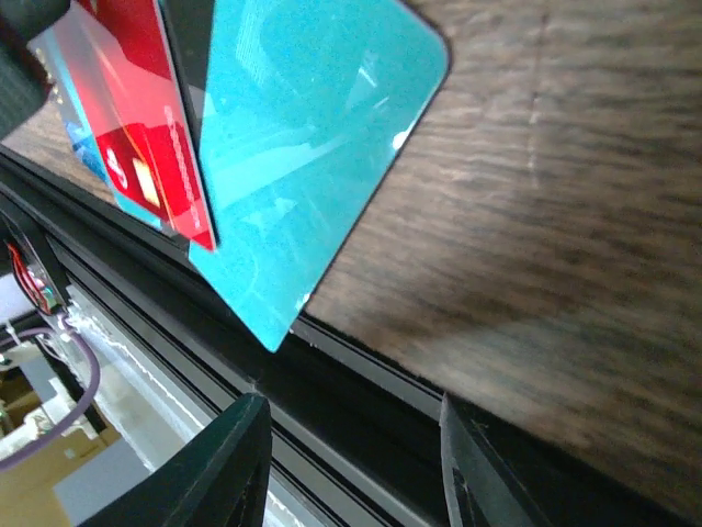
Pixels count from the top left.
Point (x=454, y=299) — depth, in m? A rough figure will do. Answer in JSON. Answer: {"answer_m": 0.06}
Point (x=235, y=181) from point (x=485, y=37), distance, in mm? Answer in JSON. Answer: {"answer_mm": 54}
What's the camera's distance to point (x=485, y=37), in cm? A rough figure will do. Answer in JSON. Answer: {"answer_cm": 4}
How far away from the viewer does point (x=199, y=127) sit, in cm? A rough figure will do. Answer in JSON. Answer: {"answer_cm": 8}
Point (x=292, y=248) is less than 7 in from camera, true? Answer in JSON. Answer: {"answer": true}
